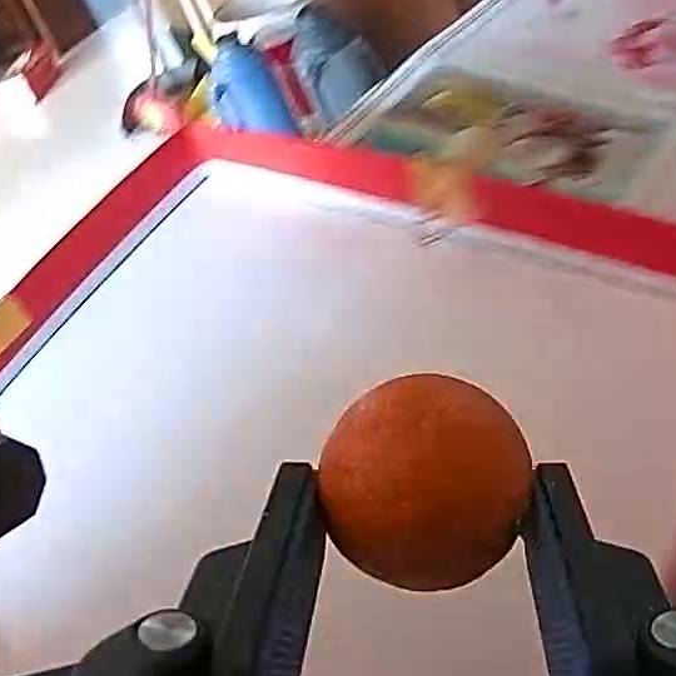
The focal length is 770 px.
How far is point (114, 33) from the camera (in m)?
3.247
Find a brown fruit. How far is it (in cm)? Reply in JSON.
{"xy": [428, 475], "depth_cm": 9.7}
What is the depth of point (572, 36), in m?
0.372
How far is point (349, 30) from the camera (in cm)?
165.3
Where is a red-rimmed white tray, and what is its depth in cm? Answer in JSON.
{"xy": [192, 338], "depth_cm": 27.5}
